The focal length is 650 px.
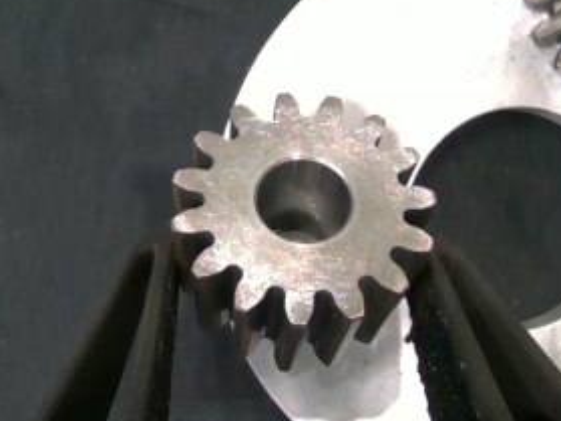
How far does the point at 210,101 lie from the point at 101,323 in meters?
0.079

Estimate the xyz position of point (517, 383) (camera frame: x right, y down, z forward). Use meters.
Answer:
(0.033, 0.024, 0.091)

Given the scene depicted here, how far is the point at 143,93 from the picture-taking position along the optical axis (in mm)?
156

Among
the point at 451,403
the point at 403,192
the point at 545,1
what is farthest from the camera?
the point at 545,1

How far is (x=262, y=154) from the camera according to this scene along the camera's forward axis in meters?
0.117

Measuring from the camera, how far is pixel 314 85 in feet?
0.496

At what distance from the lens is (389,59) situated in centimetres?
15.3

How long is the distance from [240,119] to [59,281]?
67 mm

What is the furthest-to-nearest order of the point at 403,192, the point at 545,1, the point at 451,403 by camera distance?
the point at 545,1, the point at 403,192, the point at 451,403

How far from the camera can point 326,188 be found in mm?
120

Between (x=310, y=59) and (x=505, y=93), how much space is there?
0.149 ft

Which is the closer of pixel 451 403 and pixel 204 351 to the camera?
pixel 451 403

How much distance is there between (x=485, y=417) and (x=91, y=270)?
0.105 meters

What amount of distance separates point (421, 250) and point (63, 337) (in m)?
0.095

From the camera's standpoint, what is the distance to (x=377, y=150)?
121mm

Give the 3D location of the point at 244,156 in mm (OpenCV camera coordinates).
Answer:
(-7, -9, 116)

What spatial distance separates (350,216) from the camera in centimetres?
11.0

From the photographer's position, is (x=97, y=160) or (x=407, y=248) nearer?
(x=407, y=248)

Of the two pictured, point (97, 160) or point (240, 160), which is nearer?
point (240, 160)

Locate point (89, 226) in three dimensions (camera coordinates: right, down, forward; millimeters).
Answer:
(-47, 4, 156)

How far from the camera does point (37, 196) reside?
0.155 m

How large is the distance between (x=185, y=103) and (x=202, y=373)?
0.066m

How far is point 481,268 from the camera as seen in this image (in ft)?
0.533
